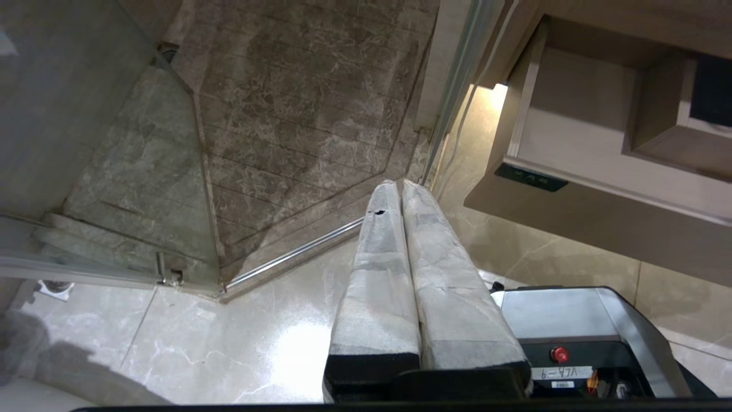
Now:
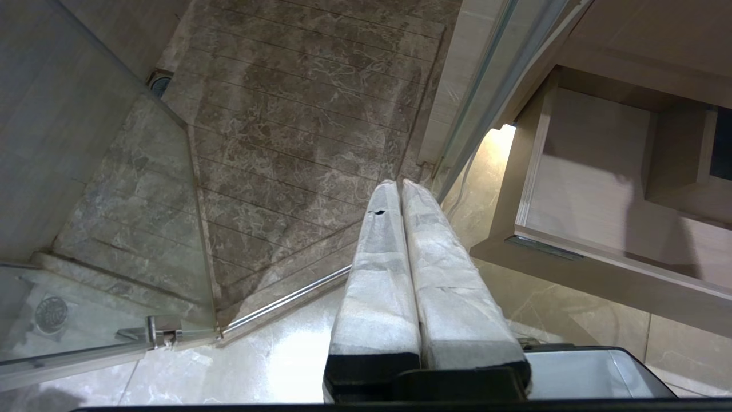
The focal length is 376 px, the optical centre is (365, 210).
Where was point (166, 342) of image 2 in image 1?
[173, 280]
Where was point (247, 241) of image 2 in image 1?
[250, 202]
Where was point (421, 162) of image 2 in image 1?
[418, 128]
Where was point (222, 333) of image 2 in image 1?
[225, 287]
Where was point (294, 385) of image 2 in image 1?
[295, 342]
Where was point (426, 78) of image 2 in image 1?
[423, 50]
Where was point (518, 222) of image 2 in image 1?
[508, 154]
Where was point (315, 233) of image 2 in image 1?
[316, 195]
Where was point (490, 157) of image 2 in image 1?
[485, 125]
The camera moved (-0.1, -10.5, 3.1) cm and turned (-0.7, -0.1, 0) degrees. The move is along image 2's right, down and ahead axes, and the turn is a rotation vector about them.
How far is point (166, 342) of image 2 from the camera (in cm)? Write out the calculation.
In image 1: (173, 280)
Lens distortion: small
Without the rotation = (173, 280) rotated by (0.7, 0.1, 0) degrees = (174, 275)
Disparity in y = 275 − 342 = -67 px
Pixels from centre = 275 − 210 = 65 px
Depth = (focal length × move down − pixels from centre × move ahead) / disparity = (376 × (-10.5) − 65 × 3.1) / (-67) = (-3948 − 201.5) / (-67) = -4149.5 / (-67) = 61.9 cm
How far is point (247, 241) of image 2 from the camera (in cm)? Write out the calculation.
In image 1: (250, 202)
Lens distortion: small
Without the rotation = (250, 202) rotated by (0.7, 0.1, 0) degrees = (251, 197)
Disparity in y = 197 − 241 = -44 px
Pixels from centre = 197 − 210 = -13 px
Depth = (focal length × move down − pixels from centre × move ahead) / disparity = (376 × (-10.5) − (-13) × 3.1) / (-44) = (-3948 − (-40.3)) / (-44) = -3907.7 / (-44) = 88.8 cm
